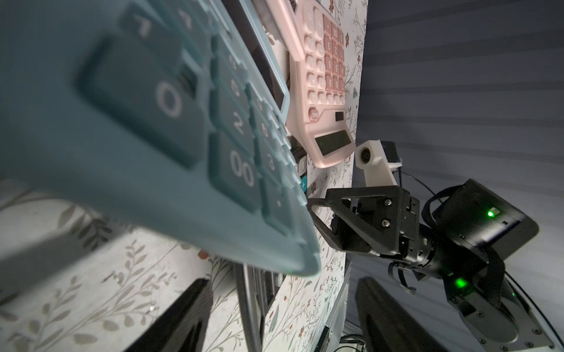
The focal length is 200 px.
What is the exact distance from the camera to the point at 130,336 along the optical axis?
0.106 meters

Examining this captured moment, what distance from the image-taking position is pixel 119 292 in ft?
0.322

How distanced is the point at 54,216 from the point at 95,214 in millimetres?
12

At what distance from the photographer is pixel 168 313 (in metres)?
0.071

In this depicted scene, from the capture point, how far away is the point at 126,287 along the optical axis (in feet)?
0.329

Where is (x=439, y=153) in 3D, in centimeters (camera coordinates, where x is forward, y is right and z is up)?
(42.7, 34.2, 4.5)

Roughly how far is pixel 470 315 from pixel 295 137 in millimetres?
258

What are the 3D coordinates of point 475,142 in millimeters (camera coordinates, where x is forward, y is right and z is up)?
(390, 383, 62)

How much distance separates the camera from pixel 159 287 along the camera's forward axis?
0.115 metres

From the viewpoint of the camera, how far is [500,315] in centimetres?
19.6

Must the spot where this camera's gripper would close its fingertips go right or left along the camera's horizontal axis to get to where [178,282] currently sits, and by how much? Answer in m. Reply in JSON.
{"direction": "left", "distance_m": 0.065}

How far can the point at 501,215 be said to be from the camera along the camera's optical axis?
19.6 centimetres

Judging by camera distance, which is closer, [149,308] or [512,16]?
[149,308]

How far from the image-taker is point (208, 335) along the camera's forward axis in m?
0.155

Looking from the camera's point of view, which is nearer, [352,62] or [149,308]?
[149,308]

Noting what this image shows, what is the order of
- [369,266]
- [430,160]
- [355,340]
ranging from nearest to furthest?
[430,160]
[369,266]
[355,340]

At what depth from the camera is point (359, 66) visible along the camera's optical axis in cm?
36.3

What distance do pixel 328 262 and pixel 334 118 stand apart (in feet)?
0.961

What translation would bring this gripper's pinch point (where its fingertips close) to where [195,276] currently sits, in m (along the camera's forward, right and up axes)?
(0.041, -0.059, -0.014)

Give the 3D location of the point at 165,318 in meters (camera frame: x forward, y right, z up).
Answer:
(0.069, -0.040, -0.047)

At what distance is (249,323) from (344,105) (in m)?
0.244

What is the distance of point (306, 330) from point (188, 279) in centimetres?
32.4

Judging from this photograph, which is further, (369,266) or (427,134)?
(369,266)

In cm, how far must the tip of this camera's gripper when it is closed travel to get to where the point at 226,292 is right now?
9.2

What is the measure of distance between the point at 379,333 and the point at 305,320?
33.0 centimetres

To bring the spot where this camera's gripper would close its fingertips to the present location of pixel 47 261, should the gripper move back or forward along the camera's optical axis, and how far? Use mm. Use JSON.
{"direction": "back", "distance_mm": 19}

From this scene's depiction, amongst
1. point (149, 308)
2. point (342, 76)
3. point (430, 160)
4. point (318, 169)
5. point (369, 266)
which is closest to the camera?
point (149, 308)
